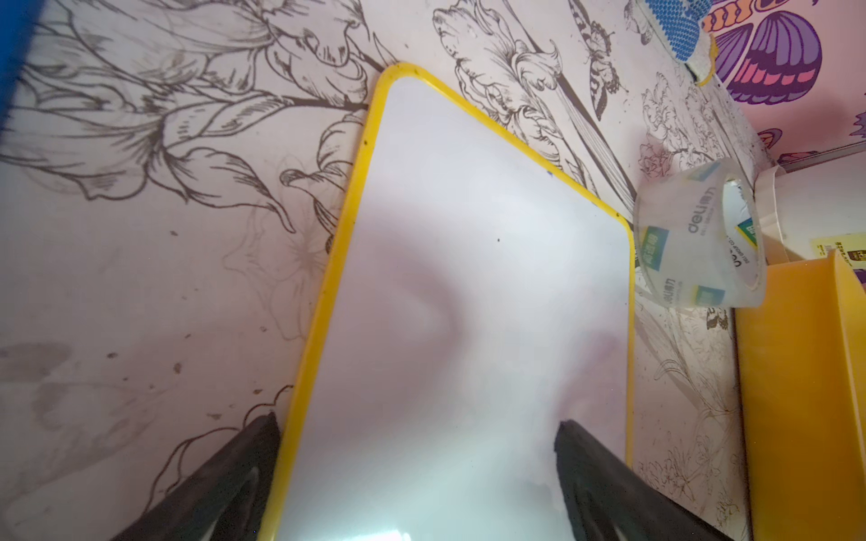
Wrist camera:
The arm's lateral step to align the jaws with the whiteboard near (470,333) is 2.3 centimetres right.
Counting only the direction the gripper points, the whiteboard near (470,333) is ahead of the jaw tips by 4.5 centimetres.
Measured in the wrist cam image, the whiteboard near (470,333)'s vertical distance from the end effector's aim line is 0.2 centimetres up.
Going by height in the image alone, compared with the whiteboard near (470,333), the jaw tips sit lower.
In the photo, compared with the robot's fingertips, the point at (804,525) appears lower.
